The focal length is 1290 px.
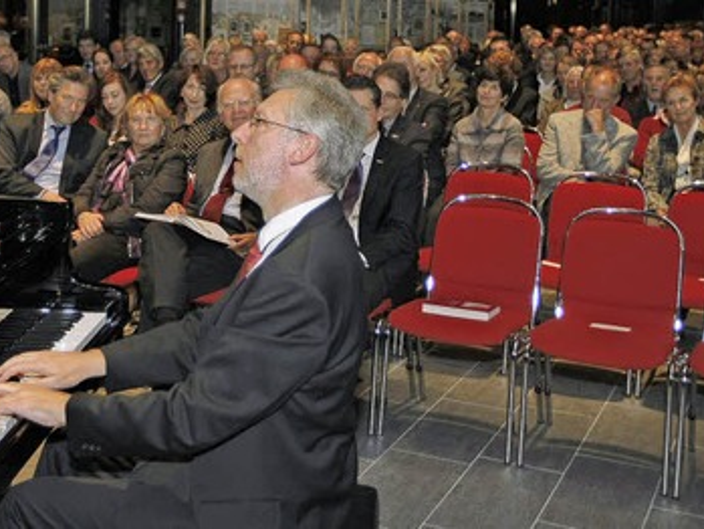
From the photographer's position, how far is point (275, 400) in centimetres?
231

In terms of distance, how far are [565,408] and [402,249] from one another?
3.19ft

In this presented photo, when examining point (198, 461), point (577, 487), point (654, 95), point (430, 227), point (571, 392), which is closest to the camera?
point (198, 461)

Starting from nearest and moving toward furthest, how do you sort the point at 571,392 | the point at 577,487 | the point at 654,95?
the point at 577,487 < the point at 571,392 < the point at 654,95

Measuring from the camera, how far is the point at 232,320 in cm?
239

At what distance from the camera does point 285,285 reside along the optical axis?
2327 mm

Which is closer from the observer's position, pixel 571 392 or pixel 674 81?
pixel 571 392

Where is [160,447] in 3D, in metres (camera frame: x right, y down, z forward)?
(-0.35, 0.33, 2.33)

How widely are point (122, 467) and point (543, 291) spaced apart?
438 cm

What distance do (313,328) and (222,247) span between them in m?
3.23

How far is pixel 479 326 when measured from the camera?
483 centimetres

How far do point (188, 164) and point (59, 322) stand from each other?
3.15 m

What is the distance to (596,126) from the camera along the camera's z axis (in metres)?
7.32

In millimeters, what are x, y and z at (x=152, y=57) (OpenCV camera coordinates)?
(-1571, -1629, 10048)

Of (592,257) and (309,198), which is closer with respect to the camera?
(309,198)

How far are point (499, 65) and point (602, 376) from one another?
24.5 ft

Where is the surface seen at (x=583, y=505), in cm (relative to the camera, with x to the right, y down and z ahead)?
(77, 80, 433)

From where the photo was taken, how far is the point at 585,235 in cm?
484

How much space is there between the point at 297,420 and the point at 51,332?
106cm

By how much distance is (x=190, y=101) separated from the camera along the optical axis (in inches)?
281

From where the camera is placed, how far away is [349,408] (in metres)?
2.49

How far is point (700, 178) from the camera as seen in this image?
6723mm

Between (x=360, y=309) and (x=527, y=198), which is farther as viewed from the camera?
(x=527, y=198)
